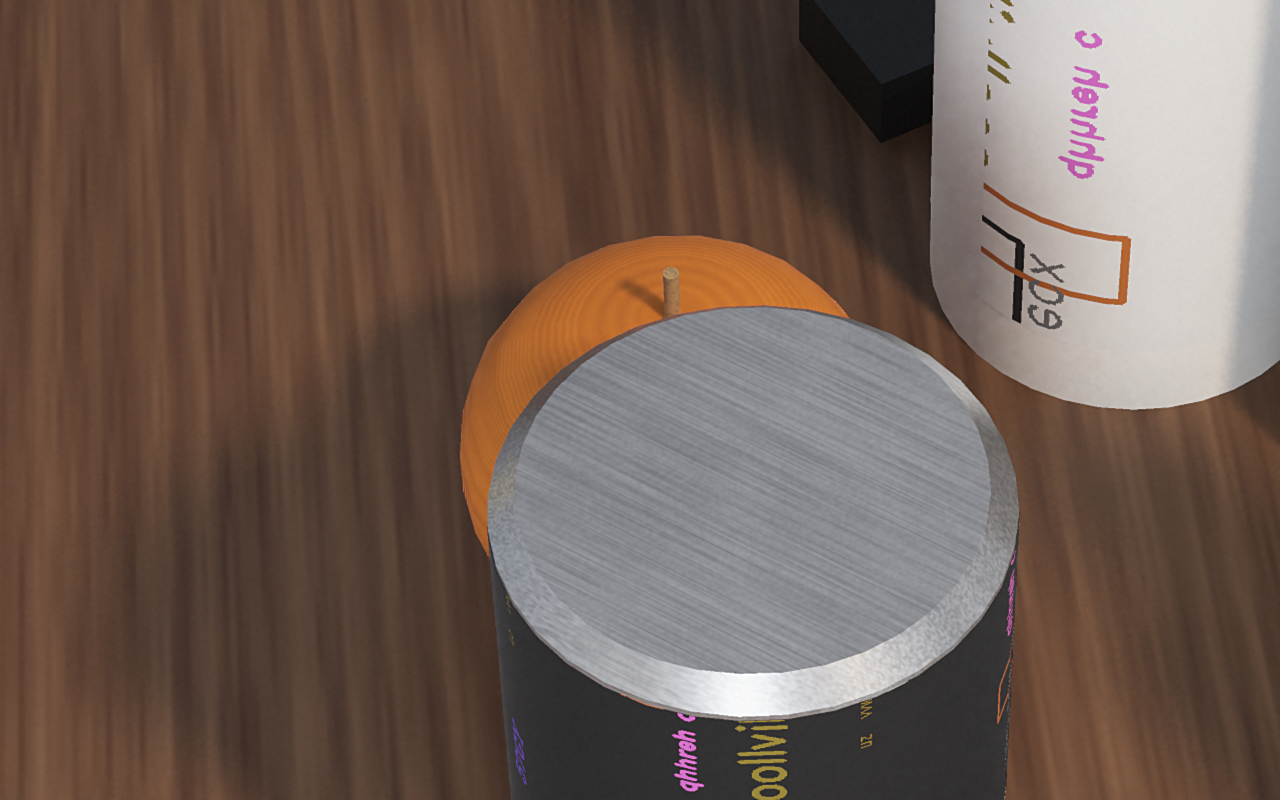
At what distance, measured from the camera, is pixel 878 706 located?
62.7 centimetres

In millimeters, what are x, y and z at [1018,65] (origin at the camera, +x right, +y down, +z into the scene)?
(61, -54, 743)

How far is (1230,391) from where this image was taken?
2.613ft

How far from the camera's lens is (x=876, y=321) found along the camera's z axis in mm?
809

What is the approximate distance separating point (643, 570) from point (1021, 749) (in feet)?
0.439

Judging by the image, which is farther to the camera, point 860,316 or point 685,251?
point 860,316

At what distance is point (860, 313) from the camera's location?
0.811m

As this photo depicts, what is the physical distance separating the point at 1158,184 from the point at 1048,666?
8.1 cm

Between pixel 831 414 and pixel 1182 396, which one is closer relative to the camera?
pixel 831 414

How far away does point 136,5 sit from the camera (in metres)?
0.866

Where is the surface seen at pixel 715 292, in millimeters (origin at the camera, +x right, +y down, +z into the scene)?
(12, -17, 729)

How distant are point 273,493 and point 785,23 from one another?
142 mm

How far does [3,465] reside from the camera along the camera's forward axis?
79.4 centimetres

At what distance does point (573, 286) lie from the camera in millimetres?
736

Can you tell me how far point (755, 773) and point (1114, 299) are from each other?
0.169m

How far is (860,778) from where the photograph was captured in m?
0.638

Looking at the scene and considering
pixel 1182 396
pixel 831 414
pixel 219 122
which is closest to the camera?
pixel 831 414

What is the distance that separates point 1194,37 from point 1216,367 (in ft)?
0.269

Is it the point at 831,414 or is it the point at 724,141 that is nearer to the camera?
the point at 831,414

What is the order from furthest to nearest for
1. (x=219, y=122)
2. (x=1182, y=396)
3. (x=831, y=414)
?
(x=219, y=122)
(x=1182, y=396)
(x=831, y=414)

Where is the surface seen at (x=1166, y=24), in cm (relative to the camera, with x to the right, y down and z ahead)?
(8.2, -5.9, 72.4)

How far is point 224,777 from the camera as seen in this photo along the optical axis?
0.750 metres

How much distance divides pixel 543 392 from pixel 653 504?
28 millimetres
